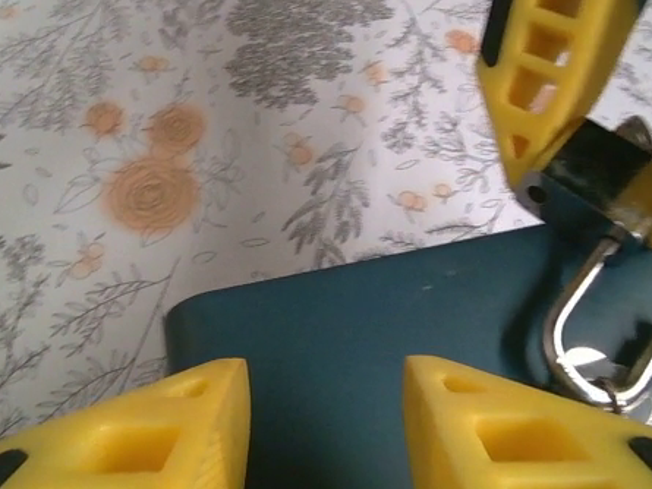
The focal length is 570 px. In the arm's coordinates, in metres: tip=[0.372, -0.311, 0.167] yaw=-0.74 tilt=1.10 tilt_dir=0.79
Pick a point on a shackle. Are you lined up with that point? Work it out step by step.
Shackle: at (554, 333)
Spot straight below the gripper: (319, 414)
Offset right in the image ≈ 0.049 m
Offset up in the image ≈ 0.015 m
Image right, in the arm's axes = (cos(yaw), sin(yaw)) = (cos(-0.74), sin(-0.74)) = (0.738, -0.674)
Image up, in the arm's axes = (-sin(yaw), cos(yaw)) = (0.674, 0.738)
Move = offset right × image right + offset up × image up = 0.049 × (0.738, -0.674) + 0.015 × (0.674, 0.738) = (0.046, -0.022) m
New position = tip + move = (0.372, -0.311) + (0.046, -0.022) = (0.418, -0.333) m
Distance to move = √(0.046² + (-0.022)²) = 0.051 m
Lined up (within 0.02 m)? 0.051 ≥ 0.02, so no
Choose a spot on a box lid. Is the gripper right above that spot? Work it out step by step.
Box lid: at (399, 319)
Spot straight below the gripper: (319, 414)
Offset right in the image ≈ 0.018 m
Offset up in the image ≈ 0.019 m
Image right, in the arm's axes = (cos(yaw), sin(yaw)) = (cos(-0.74), sin(-0.74)) = (0.738, -0.674)
Image up, in the arm's axes = (-sin(yaw), cos(yaw)) = (0.674, 0.738)
Move = offset right × image right + offset up × image up = 0.018 × (0.738, -0.674) + 0.019 × (0.674, 0.738) = (0.026, 0.002) m
New position = tip + move = (0.372, -0.311) + (0.026, 0.002) = (0.398, -0.309) m
Distance to move = √(0.026² + 0.002²) = 0.026 m
Lined up (within 0.02 m)? 0.026 ≥ 0.02, so no
